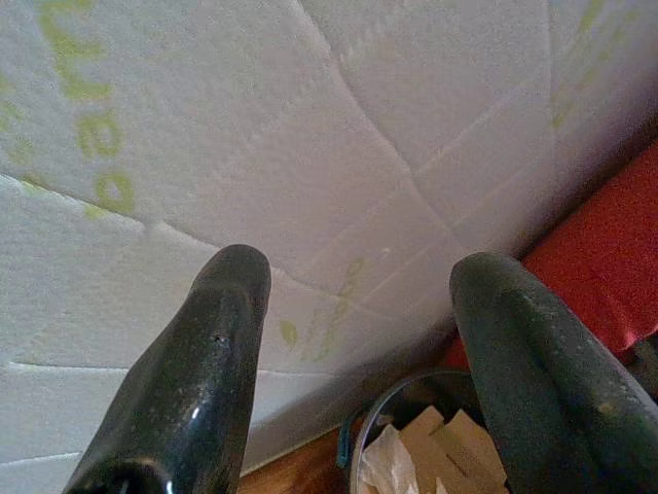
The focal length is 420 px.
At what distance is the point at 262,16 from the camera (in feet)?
0.550

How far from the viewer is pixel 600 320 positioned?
0.442 metres

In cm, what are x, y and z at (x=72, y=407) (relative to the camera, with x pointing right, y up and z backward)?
(-19.5, -12.2, -30.9)

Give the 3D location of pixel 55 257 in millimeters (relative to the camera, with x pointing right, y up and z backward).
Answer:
(-137, -7, -204)

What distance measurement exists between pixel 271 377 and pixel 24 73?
38.0 cm

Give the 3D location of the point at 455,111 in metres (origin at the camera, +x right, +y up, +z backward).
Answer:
(0.082, 0.087, -0.271)

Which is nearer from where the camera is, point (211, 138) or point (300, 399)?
point (211, 138)

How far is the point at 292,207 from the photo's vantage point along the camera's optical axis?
26.4 centimetres

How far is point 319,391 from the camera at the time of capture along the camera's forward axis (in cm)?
58.2

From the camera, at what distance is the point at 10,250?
19.0cm

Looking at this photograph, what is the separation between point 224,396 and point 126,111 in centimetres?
15.0

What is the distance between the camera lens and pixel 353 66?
20.7 centimetres

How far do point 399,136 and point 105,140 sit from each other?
0.546ft

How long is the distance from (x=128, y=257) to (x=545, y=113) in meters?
0.320

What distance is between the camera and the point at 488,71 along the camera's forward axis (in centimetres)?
25.8

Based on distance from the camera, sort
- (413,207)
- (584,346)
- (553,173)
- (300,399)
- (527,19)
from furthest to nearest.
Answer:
(300,399) > (553,173) > (413,207) > (527,19) > (584,346)

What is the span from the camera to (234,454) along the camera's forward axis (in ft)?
0.229

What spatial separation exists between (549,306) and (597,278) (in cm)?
44.2

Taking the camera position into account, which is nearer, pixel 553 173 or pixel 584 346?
pixel 584 346

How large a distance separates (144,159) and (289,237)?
117 mm

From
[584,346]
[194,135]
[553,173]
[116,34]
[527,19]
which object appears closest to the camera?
[584,346]

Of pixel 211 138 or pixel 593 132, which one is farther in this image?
pixel 593 132

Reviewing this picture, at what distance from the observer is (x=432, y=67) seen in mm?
233
